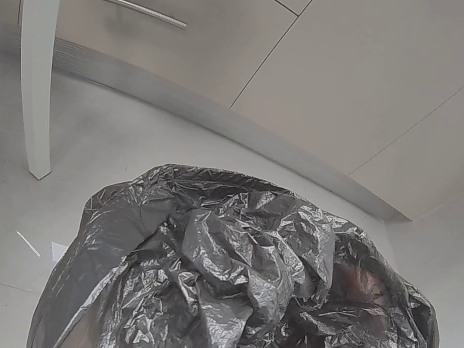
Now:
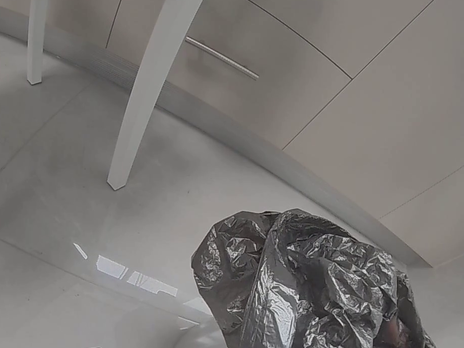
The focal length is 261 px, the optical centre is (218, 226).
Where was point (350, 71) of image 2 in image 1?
[295, 7]
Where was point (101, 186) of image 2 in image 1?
[23, 177]
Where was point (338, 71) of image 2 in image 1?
[281, 8]
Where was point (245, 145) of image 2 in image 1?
[190, 109]
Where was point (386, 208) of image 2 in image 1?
[355, 162]
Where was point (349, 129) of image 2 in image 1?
[303, 76]
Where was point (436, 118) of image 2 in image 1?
[401, 55]
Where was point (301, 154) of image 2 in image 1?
[252, 111]
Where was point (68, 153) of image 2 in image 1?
out of view
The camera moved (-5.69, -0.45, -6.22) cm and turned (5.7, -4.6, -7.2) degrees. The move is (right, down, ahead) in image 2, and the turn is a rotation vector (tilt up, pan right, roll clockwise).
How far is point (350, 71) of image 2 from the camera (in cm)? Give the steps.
Same point in image 1: (295, 7)
Lens distortion: too large to triangulate
Estimated depth ~ 41.3 cm
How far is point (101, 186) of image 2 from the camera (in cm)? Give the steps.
Same point in image 1: (23, 177)
Lens distortion: too large to triangulate
Estimated depth ~ 44.2 cm
